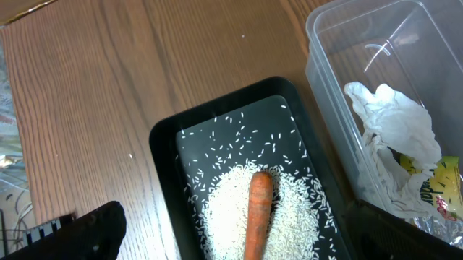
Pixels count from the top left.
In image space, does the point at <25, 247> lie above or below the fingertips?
Below
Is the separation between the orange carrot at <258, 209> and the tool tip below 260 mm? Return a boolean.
True
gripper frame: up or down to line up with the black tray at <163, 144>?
Down
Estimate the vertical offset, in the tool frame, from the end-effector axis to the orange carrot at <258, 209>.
126 mm down
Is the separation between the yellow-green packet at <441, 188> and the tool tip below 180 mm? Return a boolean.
False
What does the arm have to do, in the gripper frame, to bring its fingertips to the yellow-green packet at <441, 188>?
228 mm right, 97 mm down, 130 mm forward
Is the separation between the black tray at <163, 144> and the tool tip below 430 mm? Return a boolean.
True
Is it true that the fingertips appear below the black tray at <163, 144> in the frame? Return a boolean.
True
